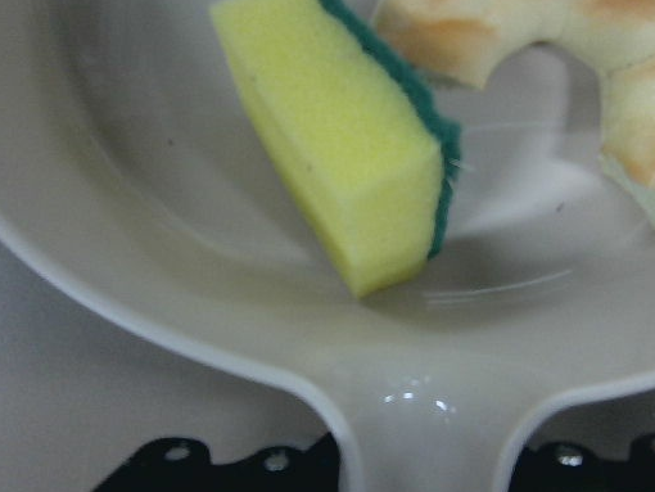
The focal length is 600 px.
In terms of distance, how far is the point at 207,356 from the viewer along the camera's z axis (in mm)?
146

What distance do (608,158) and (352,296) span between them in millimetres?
83

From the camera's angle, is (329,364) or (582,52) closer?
(329,364)

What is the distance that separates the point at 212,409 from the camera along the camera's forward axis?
18.9 centimetres

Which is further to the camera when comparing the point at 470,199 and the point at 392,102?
the point at 470,199

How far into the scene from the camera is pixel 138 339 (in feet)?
0.614

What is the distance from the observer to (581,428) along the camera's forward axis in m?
0.190

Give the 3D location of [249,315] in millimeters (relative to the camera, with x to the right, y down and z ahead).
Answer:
(-21, 19, 162)

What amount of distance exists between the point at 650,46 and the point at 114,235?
0.150 meters

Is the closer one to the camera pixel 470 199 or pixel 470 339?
pixel 470 339

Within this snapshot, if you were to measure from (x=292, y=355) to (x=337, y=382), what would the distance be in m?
0.017

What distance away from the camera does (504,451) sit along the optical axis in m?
0.114

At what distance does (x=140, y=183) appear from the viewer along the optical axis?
17.5 cm

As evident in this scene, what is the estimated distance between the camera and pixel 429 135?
0.127 meters

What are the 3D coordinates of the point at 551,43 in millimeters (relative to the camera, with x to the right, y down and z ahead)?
(64, -58, 169)

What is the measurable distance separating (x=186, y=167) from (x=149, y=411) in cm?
7.7

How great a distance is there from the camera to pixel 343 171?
5.04 inches

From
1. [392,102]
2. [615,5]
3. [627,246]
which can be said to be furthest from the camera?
[627,246]

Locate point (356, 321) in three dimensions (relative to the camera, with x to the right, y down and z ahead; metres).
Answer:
(0.008, 0.021, 0.164)

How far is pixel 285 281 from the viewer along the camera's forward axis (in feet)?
0.575

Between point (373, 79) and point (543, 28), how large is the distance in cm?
6.0

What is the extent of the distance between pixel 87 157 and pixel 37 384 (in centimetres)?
7.3

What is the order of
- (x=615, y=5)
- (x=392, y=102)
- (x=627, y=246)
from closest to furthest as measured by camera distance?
(x=392, y=102) < (x=615, y=5) < (x=627, y=246)
